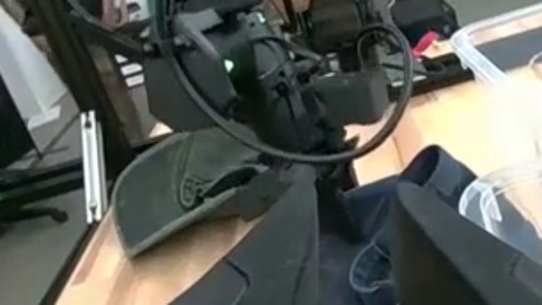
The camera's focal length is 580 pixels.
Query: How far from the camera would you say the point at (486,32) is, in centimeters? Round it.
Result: It's roughly 49cm from the lens.
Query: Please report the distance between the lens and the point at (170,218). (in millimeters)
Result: I'd say 658mm.
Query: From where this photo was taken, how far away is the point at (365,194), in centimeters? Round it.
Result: Somewhere near 47cm.
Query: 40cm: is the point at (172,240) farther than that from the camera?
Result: Yes.
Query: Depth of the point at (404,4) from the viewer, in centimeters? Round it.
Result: Roughly 250cm from the viewpoint.
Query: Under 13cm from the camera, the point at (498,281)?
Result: Yes.
